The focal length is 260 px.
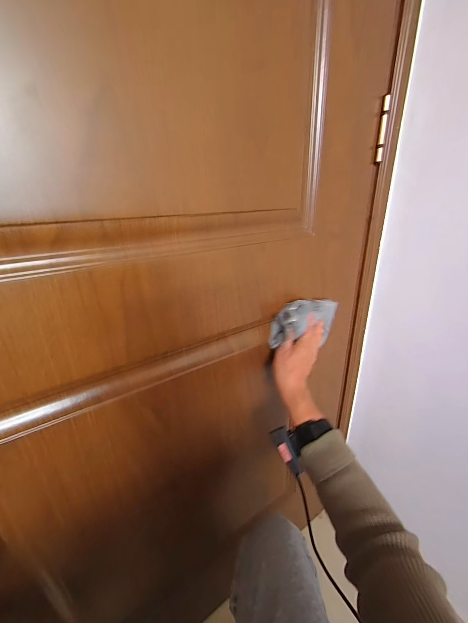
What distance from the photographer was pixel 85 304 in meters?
0.295

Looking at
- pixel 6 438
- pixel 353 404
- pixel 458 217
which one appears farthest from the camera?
pixel 353 404

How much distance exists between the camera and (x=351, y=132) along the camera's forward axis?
0.452 meters

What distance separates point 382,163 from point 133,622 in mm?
1183

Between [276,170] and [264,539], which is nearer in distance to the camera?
[276,170]

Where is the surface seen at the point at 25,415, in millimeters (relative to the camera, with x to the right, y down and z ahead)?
(-246, 124, 306)

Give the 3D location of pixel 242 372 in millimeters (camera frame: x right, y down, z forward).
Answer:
(16, 110, 471)

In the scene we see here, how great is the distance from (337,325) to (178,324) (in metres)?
0.401

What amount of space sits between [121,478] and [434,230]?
693 mm

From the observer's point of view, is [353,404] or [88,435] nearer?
[88,435]

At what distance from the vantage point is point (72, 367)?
30.8 cm

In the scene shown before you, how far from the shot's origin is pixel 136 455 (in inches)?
15.75

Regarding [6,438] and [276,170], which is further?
[276,170]

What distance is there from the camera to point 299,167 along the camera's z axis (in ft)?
1.337

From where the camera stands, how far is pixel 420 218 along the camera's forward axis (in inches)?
20.12

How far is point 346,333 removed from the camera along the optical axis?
63.0 cm

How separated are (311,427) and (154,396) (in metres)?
0.238

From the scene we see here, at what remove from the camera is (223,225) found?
0.362m

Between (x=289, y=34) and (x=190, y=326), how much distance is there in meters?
0.410

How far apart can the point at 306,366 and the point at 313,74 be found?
0.457 metres

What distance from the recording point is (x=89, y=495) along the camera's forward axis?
0.373 meters

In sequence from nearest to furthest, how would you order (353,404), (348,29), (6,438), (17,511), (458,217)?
1. (6,438)
2. (17,511)
3. (348,29)
4. (458,217)
5. (353,404)

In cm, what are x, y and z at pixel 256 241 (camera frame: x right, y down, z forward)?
(3.6, -10.9, 40.1)
